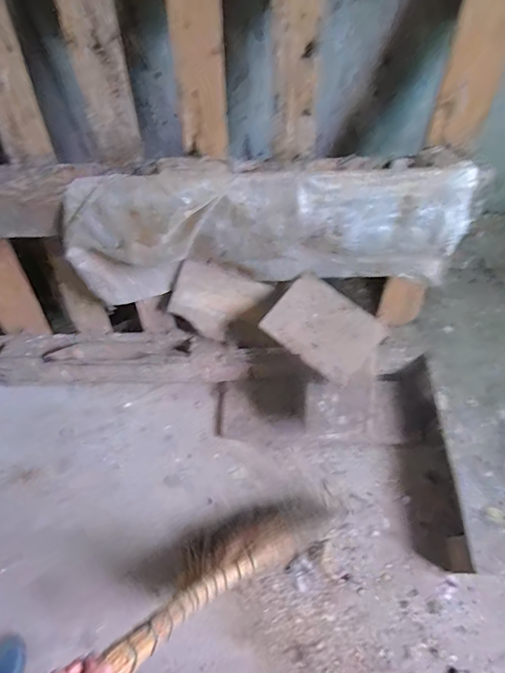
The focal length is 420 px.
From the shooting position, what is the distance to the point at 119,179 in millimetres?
823

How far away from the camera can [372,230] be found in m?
0.888

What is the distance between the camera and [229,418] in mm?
1182

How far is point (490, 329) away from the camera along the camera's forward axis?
1232 mm

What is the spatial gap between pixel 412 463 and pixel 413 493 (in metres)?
0.079

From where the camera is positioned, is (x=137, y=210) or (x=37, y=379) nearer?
(x=137, y=210)

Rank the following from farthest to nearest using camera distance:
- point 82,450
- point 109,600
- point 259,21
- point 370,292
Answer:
point 370,292, point 82,450, point 109,600, point 259,21

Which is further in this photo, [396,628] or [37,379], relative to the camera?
[37,379]

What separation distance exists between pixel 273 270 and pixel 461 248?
25.63 inches

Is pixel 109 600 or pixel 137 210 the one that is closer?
pixel 137 210

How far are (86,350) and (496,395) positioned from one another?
1145mm

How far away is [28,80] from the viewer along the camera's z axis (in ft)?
2.543

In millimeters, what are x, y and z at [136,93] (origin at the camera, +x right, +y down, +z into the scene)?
(-256, -536, 918)

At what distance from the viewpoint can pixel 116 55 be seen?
751 mm

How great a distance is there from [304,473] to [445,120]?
0.897 metres

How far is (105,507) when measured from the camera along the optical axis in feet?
3.596

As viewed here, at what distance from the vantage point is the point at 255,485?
1115 mm

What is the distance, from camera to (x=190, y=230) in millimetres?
866

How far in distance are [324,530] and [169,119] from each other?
1.083 m

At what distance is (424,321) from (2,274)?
117.0cm

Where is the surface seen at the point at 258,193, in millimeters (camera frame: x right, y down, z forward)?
(11, -285, 828)

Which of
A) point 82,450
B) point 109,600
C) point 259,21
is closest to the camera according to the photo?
point 259,21

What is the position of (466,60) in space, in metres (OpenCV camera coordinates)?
(0.397, -0.512, 0.772)
